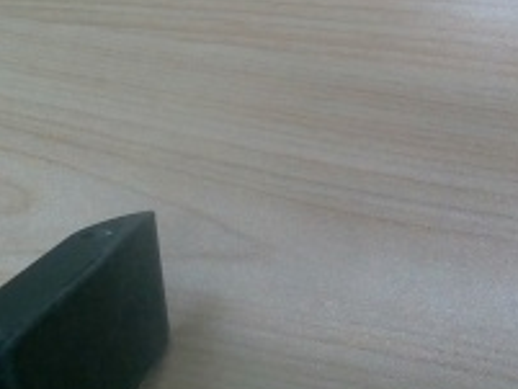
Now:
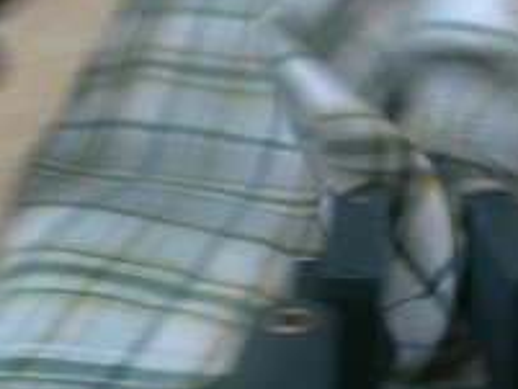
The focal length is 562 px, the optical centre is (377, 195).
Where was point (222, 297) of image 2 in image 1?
out of view
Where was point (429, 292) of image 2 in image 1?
out of view
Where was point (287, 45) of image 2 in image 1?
out of view
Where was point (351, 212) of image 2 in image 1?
out of view
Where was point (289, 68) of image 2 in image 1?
out of view
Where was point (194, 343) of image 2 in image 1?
out of view
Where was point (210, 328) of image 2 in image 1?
out of view
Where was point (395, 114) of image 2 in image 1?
out of view
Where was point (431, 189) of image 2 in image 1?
out of view
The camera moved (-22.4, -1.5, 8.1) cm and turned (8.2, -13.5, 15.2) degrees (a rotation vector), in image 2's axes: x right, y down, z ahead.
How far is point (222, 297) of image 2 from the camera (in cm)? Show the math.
Match in image 1: out of view, so can't triangulate
Estimated depth: about 14.3 cm
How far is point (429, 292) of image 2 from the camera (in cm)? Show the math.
Match in image 1: out of view, so can't triangulate
Estimated depth: about 9.2 cm
